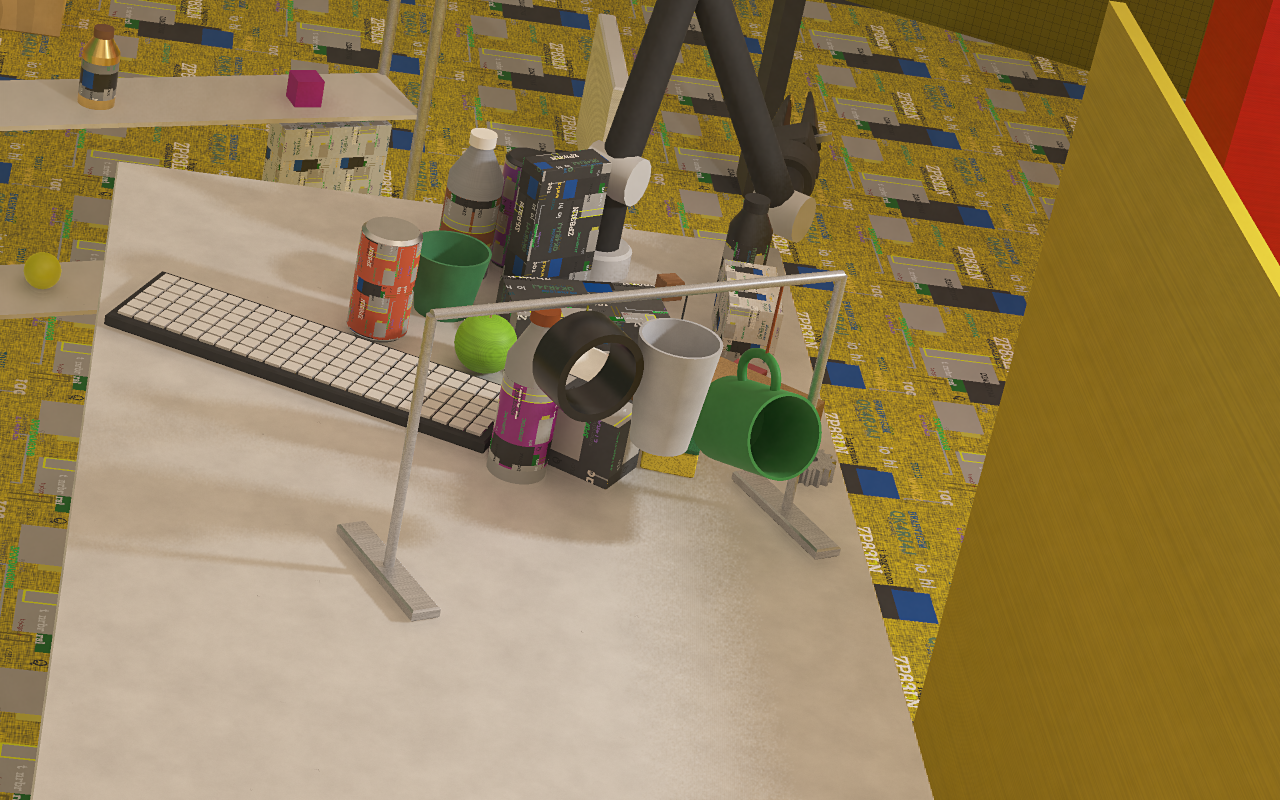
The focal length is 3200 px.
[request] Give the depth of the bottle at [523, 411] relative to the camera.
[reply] Approximately 10.4ft
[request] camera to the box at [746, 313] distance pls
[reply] Approximately 11.5ft
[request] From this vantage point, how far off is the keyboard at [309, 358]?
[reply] Approximately 10.9ft
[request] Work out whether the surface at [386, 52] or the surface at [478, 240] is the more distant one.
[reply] The surface at [386, 52]
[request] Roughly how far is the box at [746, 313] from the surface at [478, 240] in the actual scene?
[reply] Approximately 1.0ft
